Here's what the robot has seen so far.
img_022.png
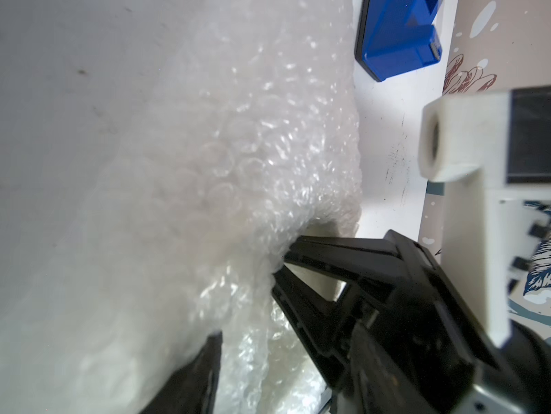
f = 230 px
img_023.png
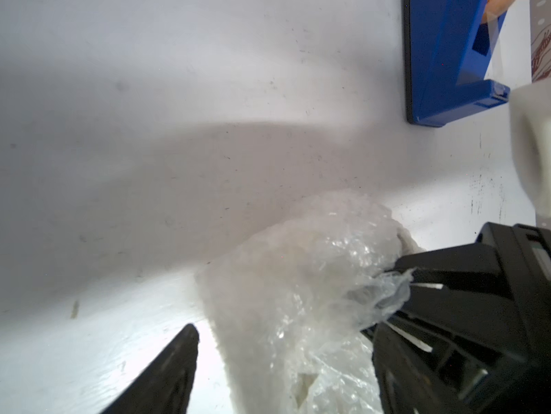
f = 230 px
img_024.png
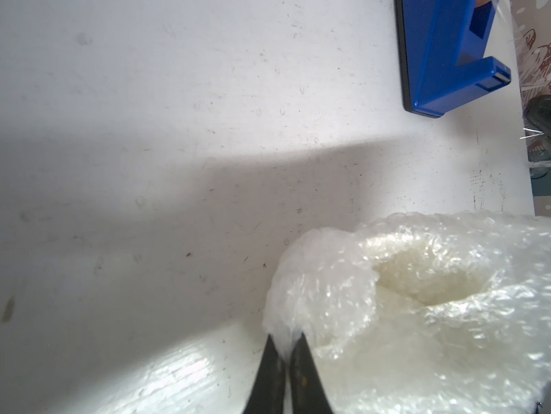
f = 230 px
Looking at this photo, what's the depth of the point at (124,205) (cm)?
10.6 centimeters
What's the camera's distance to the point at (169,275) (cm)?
11.5 centimeters
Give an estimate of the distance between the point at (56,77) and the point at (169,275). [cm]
9.0 centimeters
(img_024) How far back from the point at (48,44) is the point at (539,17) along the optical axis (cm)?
32.0 centimeters
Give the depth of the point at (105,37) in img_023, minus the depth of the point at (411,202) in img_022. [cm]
-34.7 centimeters
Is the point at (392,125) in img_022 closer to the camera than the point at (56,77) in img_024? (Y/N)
N
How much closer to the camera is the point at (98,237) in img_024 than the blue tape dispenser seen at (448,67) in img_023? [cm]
9.5 centimeters
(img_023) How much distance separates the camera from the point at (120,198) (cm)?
12.2 centimeters
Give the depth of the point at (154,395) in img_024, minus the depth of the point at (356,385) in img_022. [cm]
2.5 centimeters
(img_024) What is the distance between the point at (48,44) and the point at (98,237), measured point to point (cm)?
7.5 centimeters
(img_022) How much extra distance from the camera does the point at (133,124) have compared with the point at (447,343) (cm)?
2.8 centimeters
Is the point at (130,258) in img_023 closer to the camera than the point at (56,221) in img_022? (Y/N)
N
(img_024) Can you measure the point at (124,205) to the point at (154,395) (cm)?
8.4 centimeters
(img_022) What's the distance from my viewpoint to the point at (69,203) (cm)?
10.0 centimeters
